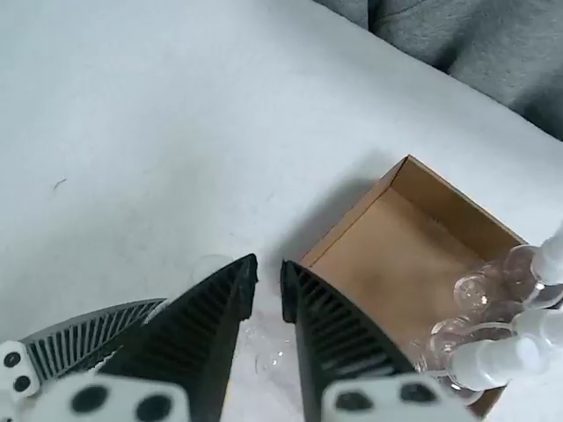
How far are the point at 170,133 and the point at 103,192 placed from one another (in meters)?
0.09

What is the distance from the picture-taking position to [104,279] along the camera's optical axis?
0.35 metres

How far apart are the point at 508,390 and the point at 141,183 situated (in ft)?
1.17

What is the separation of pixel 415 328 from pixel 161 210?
244mm

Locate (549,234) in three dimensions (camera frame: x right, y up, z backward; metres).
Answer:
(0.245, -0.026, -0.360)

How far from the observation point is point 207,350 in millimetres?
90

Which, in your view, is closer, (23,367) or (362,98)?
(23,367)

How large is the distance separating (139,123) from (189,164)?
0.07m

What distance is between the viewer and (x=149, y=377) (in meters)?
0.08

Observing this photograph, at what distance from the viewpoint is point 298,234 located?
1.196 ft

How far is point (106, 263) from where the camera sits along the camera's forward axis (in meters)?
0.35

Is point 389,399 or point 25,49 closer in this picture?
point 389,399

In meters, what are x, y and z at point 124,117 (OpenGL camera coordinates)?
(-0.154, 0.089, -0.404)

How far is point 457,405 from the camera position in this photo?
0.07m

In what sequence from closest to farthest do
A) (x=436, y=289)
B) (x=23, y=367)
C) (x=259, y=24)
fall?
(x=23, y=367)
(x=436, y=289)
(x=259, y=24)

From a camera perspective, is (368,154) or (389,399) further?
(368,154)

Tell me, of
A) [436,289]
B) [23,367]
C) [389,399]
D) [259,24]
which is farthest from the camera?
[259,24]

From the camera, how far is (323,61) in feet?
1.41

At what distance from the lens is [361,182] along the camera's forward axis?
380 millimetres

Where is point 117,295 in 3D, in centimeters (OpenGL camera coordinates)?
(-13.6, -7.7, -34.2)

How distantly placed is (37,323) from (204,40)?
322 millimetres

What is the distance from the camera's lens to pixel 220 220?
1.209 ft

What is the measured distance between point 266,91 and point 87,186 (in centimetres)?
19.9
